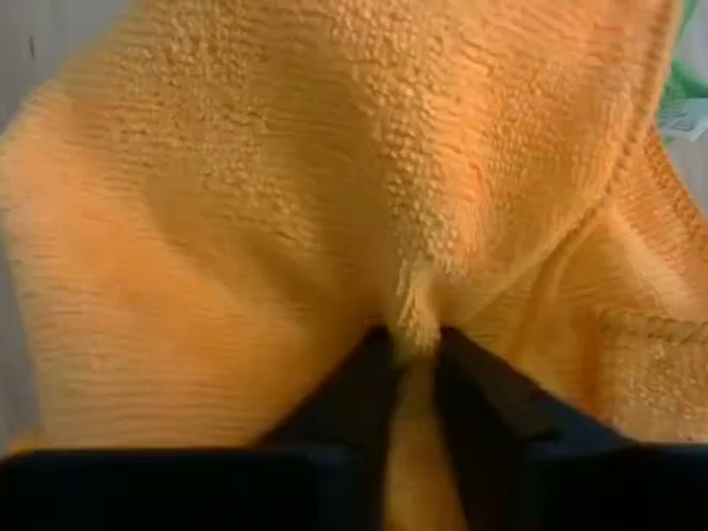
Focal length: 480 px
Input: How far away from the viewer does the spot at pixel (427, 366) sit?
Output: It's 101 mm away.
Input: How far away from the viewer does the spot at pixel (334, 121) sit?
Output: It's 94 mm away.
Input: How far away from the viewer does the spot at pixel (344, 309) sit?
Output: It's 105 mm away.
Input: How far away from the viewer does the spot at pixel (452, 366) sit?
Output: It's 86 mm away.
